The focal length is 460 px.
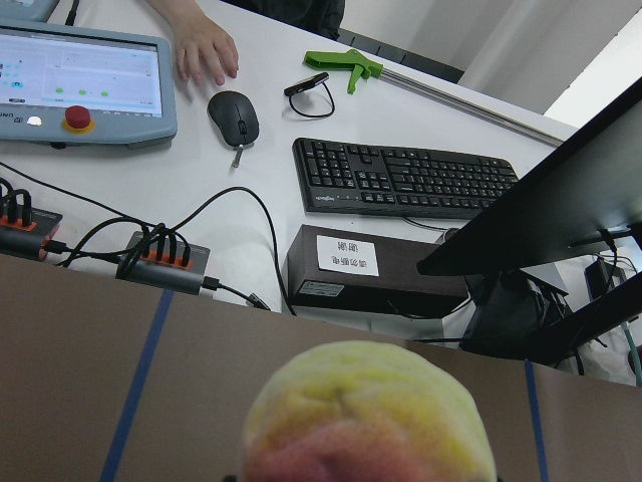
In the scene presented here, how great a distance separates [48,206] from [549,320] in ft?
2.231

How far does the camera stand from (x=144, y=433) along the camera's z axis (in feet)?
1.207

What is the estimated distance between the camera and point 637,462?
19.81 inches

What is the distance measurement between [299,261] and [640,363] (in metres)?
0.547

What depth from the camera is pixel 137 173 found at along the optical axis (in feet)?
2.046

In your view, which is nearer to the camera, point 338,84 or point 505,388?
point 505,388

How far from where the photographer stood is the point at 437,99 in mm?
966

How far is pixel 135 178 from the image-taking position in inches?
24.35

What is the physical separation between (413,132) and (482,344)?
0.432 m

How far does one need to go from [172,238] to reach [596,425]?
51.7cm

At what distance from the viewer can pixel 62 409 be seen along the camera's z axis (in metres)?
0.358

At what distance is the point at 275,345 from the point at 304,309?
5.76 inches

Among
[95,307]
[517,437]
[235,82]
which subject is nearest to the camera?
[95,307]

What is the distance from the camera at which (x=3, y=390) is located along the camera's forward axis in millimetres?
353

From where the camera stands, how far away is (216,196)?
58.6 centimetres

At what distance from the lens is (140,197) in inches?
23.83

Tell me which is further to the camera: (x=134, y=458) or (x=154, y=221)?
(x=154, y=221)

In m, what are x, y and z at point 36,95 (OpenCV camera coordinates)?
(-0.373, -0.188, 0.604)

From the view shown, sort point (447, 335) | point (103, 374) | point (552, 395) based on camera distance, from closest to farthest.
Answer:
point (103, 374), point (552, 395), point (447, 335)

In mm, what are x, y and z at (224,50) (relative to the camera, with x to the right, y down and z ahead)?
(-157, -304, 747)

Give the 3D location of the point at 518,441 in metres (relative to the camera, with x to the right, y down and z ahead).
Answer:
(0.201, 0.206, 0.472)

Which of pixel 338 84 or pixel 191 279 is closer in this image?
pixel 191 279

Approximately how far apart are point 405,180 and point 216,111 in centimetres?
32.1
